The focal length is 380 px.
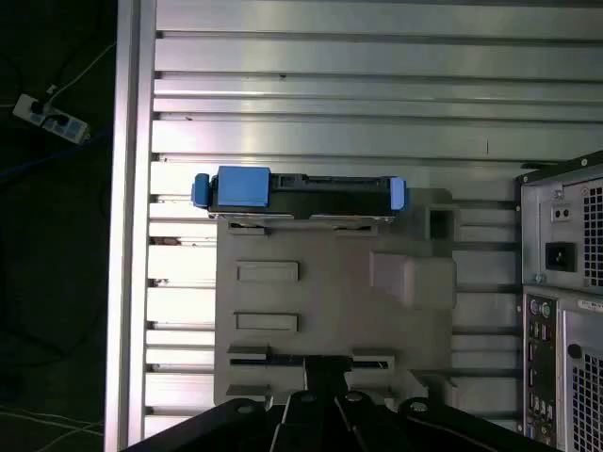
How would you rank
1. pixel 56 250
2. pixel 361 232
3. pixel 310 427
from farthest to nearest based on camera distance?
pixel 56 250, pixel 361 232, pixel 310 427

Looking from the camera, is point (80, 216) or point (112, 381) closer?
point (112, 381)

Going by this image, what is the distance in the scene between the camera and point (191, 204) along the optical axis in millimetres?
356

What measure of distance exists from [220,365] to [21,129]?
1259 mm

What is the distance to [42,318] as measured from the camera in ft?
3.84

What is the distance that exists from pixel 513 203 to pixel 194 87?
0.33m

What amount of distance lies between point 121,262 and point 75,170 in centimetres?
102.0

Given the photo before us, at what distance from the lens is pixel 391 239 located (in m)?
0.34

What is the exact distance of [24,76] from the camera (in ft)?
3.92

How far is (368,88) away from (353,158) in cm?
6.9

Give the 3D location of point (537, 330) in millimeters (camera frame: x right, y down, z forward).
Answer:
(209, 88, 325)

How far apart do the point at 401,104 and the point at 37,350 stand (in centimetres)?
132.9

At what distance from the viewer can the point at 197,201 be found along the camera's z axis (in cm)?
19.0

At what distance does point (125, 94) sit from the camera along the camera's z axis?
35.6cm

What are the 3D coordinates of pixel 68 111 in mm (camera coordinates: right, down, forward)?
(-743, -382, 1191)

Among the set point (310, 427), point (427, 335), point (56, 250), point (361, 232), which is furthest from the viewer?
point (56, 250)

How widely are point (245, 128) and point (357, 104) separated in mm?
110

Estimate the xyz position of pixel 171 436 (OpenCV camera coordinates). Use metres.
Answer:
(-0.032, 0.051, 0.092)

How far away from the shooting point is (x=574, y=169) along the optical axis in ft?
0.93

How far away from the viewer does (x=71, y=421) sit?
116.9 cm

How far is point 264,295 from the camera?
342mm

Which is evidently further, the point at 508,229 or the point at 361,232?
the point at 508,229

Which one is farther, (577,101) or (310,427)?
(577,101)
